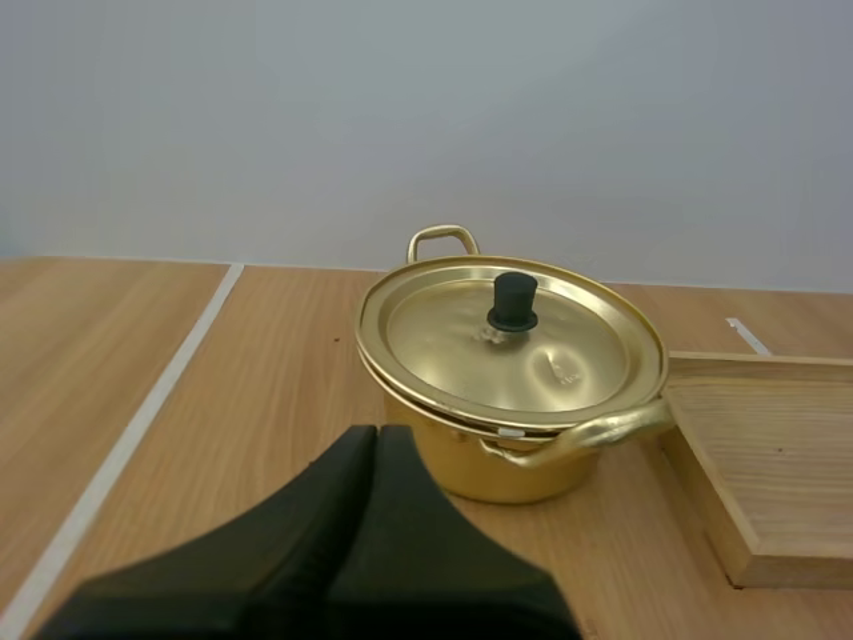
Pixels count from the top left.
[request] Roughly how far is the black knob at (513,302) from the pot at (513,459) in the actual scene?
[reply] around 8.3 centimeters
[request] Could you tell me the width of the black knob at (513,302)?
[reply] around 2.0 centimeters
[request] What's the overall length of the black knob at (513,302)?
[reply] around 3.2 centimeters
